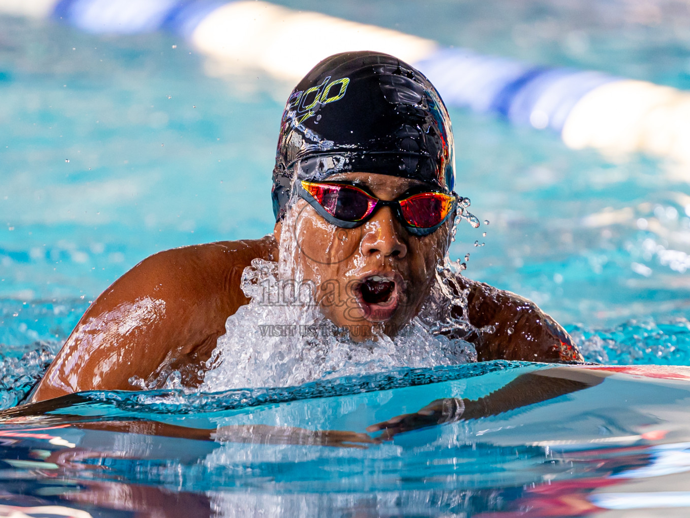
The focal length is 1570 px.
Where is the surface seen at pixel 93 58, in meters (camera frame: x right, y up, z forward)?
(-2.29, 1.82, 14.28)

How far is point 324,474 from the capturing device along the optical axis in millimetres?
2361

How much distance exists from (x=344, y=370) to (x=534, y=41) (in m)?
13.0

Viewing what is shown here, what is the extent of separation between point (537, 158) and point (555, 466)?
9999 mm

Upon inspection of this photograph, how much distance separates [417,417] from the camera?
2710 millimetres

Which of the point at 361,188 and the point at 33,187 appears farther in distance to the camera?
the point at 33,187

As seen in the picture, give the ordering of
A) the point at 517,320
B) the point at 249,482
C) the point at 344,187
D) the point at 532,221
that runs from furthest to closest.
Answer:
the point at 532,221
the point at 517,320
the point at 344,187
the point at 249,482

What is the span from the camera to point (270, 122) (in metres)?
13.1

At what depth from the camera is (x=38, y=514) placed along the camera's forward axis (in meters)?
2.17

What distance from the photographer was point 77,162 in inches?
430

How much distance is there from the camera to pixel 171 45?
1519 centimetres

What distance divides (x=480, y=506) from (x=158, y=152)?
931cm

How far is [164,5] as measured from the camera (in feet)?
52.3

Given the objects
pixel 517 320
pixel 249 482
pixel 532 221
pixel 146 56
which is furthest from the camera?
pixel 146 56

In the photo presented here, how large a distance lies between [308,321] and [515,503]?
1712 millimetres

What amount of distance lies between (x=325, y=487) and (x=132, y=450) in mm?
370

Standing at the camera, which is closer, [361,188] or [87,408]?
[87,408]

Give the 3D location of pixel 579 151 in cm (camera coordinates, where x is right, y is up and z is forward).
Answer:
(186, 85, 1249)

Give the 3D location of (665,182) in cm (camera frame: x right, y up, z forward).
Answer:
(230, 55, 1132)

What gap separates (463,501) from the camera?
2237 mm

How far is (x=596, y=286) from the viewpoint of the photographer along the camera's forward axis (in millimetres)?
8578

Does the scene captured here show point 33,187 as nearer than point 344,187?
No

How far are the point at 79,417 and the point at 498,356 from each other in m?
1.80
